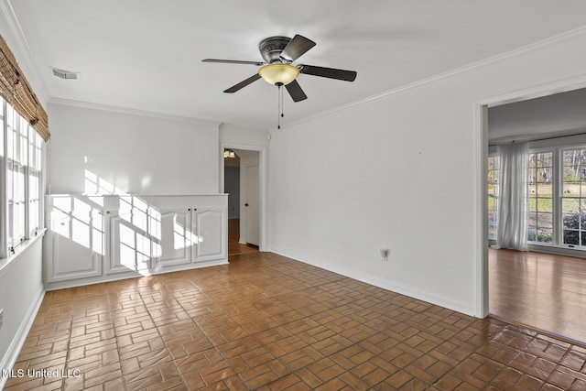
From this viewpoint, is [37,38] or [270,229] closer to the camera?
[37,38]

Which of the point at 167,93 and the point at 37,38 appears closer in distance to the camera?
the point at 37,38

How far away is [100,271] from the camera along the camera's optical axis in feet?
13.5

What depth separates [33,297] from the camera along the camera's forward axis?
10.1 ft

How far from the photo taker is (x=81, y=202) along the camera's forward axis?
3.99m

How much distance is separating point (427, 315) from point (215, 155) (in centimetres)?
411

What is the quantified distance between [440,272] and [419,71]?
215 cm

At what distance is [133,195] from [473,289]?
4.39 meters

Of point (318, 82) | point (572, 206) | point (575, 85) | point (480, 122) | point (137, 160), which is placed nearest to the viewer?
point (575, 85)

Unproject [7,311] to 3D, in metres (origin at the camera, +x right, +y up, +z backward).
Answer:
(-2.02, -0.82, -2.15)

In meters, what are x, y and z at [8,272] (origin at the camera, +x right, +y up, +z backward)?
(-2.04, -0.55, -2.18)

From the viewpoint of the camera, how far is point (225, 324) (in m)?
2.85

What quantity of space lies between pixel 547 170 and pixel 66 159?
887 centimetres

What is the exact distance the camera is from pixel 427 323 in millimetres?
2861

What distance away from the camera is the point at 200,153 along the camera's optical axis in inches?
208

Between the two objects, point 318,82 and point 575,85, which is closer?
point 575,85

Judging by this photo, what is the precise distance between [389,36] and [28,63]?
324 centimetres

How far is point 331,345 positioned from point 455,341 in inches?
41.0

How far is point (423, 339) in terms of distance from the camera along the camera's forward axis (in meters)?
2.56

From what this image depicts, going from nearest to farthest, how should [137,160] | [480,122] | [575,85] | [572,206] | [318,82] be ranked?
[575,85]
[480,122]
[318,82]
[137,160]
[572,206]

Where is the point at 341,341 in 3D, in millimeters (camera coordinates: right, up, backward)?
(401, -1215, -2531)

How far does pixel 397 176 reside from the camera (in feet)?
12.2

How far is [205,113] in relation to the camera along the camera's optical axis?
482 centimetres
